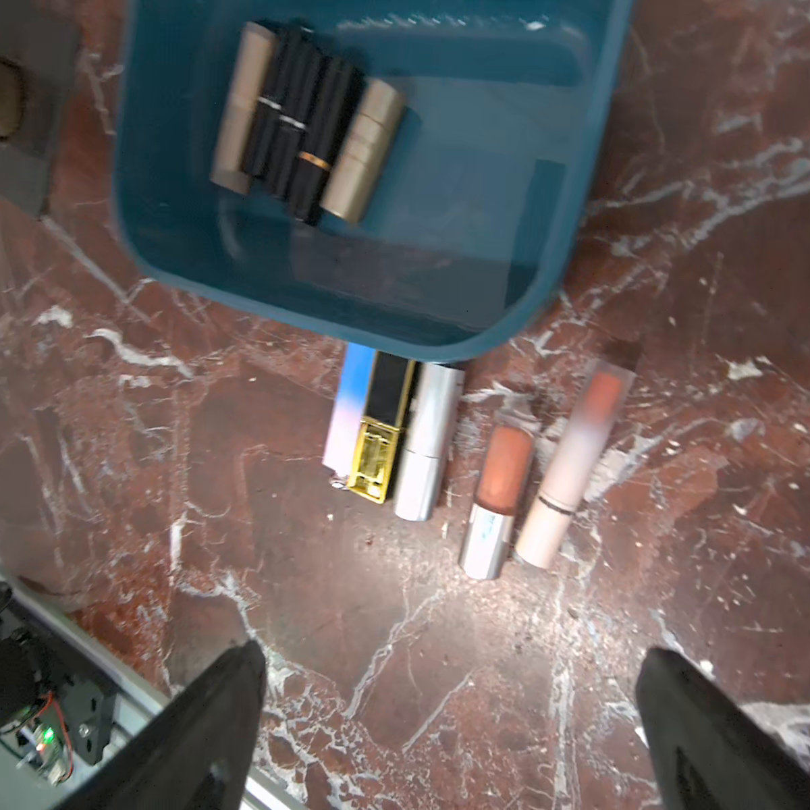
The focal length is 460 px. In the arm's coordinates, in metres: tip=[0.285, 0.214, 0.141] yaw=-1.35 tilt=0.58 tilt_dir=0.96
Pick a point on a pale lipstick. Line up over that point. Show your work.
Pale lipstick: at (564, 462)
Where the gripper would land: (558, 518)
Gap right in the image ≈ 0.002 m
Gap up in the image ≈ 0.024 m
Image right, in the arm's axes = (cos(yaw), sin(yaw)) = (cos(-1.35), sin(-1.35)) = (0.219, -0.976)
Image up, in the arm's axes = (-sin(yaw), cos(yaw)) = (0.976, 0.219)
Move = gap right × image right + gap up × image up = 0.002 × (0.219, -0.976) + 0.024 × (0.976, 0.219) = (0.024, 0.003) m
Goal = tip + move = (0.285, 0.214) + (0.024, 0.003) = (0.309, 0.217) m
Distance to move = √(0.024² + 0.003²) = 0.024 m
Lined up before moving (within 0.02 m)? 0.024 ≥ 0.02, so no
